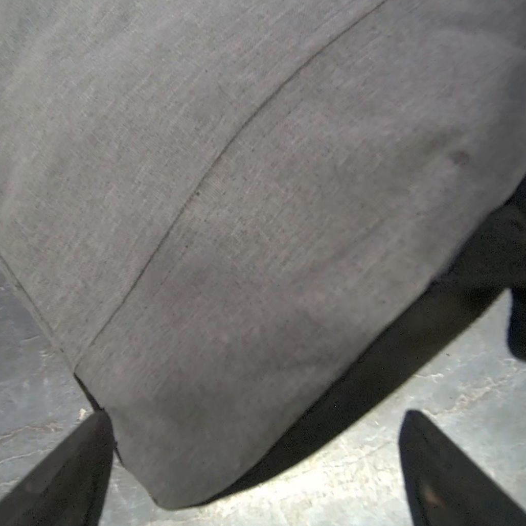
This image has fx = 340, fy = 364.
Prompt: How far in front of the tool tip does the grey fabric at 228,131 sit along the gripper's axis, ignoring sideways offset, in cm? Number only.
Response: 5.1

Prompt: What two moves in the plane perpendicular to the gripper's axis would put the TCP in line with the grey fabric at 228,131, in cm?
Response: left: 0.5 and up: 6.7

